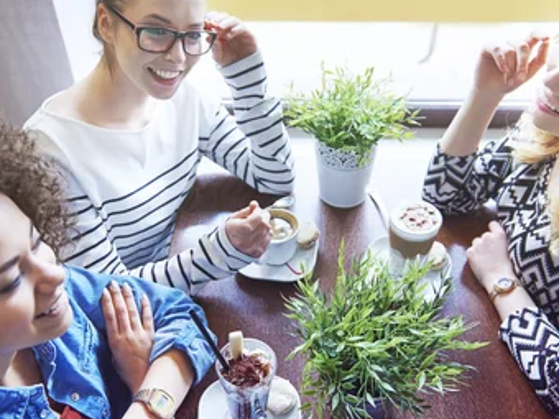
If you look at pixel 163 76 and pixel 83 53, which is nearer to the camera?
pixel 163 76

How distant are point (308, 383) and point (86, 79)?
853 mm

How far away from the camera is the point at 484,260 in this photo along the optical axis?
1.19 metres

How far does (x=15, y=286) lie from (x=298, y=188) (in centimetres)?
80

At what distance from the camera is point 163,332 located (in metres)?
1.03

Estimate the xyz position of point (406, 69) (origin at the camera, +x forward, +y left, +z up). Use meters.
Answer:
(2.27, -0.48, 0.52)

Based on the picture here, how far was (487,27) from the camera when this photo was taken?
2.17m

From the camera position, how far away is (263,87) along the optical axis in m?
1.46

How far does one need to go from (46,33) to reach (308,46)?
0.97 metres

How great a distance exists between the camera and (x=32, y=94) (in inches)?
71.7

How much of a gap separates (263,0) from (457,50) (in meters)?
0.80

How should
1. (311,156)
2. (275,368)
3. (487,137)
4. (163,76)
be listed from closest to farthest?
1. (275,368)
2. (163,76)
3. (311,156)
4. (487,137)

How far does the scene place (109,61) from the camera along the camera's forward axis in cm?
130

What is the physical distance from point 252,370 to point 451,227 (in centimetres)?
65

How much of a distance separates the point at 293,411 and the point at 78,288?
43 cm

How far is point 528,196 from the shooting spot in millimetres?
1314

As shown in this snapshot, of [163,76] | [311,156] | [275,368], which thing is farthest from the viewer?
[311,156]

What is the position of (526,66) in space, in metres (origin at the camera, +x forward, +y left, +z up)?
(1.31, -0.53, 0.31)

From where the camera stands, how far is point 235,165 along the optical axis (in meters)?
1.47

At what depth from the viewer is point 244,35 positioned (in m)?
1.43

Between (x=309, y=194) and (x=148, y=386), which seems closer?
(x=148, y=386)

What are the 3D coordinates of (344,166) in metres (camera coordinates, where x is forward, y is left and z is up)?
(1.27, -0.14, 0.09)
